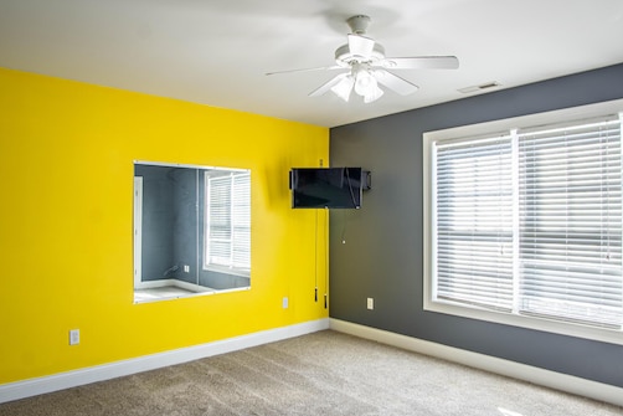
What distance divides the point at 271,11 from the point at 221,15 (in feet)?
0.95

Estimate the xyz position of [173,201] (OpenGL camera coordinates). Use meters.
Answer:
(-1.32, 0.06, -4.31)

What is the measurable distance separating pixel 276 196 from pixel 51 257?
2.38 meters

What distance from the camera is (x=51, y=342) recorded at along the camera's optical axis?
3.55 meters

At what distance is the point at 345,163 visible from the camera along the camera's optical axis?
5525 mm

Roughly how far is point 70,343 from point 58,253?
2.42ft

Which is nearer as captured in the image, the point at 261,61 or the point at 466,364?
the point at 261,61

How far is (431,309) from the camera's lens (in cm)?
455

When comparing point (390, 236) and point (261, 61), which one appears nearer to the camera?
point (261, 61)

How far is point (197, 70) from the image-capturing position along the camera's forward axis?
3522 millimetres

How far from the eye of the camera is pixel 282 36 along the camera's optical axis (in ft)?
9.51

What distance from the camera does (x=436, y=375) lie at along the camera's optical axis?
3.94 m

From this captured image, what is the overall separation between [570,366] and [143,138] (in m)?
4.10

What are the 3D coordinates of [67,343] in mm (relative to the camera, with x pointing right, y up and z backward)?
(-1988, -1103, -3628)

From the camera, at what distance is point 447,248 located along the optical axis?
4.49 m

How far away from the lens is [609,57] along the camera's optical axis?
3.30 meters

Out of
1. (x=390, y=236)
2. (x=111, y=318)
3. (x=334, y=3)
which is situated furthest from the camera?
(x=390, y=236)

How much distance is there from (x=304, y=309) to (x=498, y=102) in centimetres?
309

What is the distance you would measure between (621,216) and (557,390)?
146cm

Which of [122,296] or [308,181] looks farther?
[308,181]

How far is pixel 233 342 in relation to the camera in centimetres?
464

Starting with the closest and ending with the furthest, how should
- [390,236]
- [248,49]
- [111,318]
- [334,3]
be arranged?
1. [334,3]
2. [248,49]
3. [111,318]
4. [390,236]

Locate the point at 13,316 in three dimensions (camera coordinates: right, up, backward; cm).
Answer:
(-226, -82, -338)
